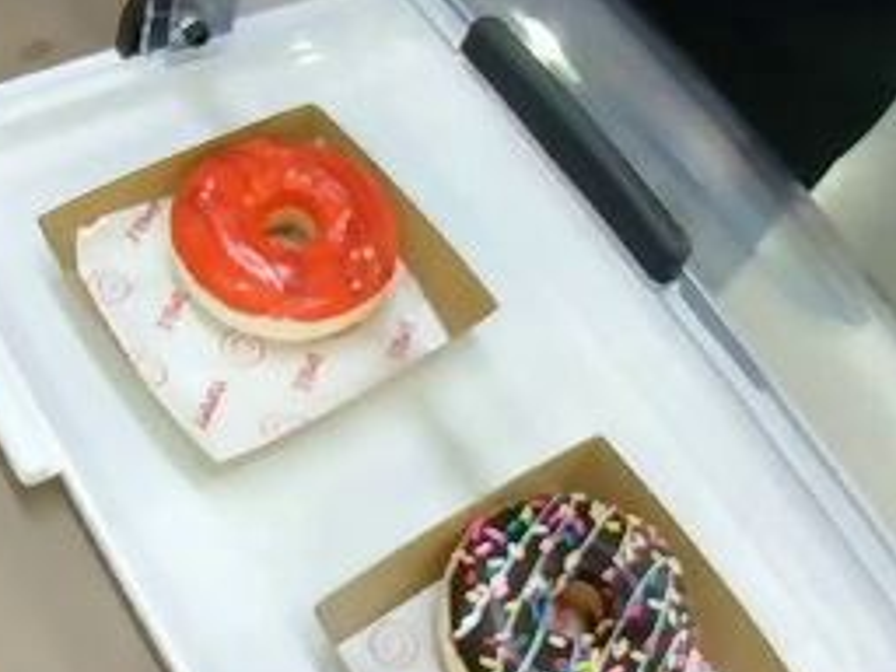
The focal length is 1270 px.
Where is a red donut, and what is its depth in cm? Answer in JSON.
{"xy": [288, 239], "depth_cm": 50.8}
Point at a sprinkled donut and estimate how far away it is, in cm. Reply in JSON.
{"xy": [568, 628], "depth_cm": 43.0}
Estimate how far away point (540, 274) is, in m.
0.544
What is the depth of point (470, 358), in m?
0.517
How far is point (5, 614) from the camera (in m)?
0.442
